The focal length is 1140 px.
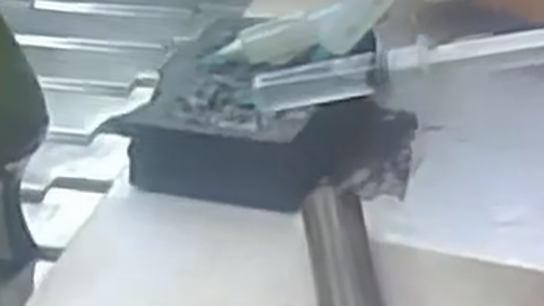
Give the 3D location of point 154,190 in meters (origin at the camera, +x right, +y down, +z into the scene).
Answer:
(-0.051, 0.016, 0.498)

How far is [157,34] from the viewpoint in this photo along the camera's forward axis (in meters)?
0.842

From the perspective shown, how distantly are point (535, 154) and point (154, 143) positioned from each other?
0.175 m

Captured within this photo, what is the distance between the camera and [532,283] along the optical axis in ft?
1.430

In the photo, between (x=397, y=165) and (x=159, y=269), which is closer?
(x=159, y=269)

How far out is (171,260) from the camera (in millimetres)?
452

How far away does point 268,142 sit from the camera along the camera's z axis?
473 mm

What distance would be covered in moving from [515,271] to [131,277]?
14.7 centimetres

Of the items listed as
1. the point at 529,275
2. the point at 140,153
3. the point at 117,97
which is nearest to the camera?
the point at 529,275

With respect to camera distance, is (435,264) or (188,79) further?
(188,79)

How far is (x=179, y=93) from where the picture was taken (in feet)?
1.662

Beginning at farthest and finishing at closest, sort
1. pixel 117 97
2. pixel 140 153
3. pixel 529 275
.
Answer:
1. pixel 117 97
2. pixel 140 153
3. pixel 529 275

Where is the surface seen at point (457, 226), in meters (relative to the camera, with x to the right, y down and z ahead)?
(0.077, 0.030, 0.473)

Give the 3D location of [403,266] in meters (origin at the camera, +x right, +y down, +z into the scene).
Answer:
(0.051, 0.044, 0.441)

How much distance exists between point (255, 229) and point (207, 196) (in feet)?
0.095

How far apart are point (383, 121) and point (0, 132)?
0.178 metres

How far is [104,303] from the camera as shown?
1.389 feet

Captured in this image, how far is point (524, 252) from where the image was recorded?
457 millimetres

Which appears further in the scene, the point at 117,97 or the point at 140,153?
the point at 117,97

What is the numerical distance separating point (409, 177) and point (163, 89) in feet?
0.382

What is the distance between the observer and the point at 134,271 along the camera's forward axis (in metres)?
0.441

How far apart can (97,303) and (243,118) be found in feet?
0.361

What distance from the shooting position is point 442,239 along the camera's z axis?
463mm
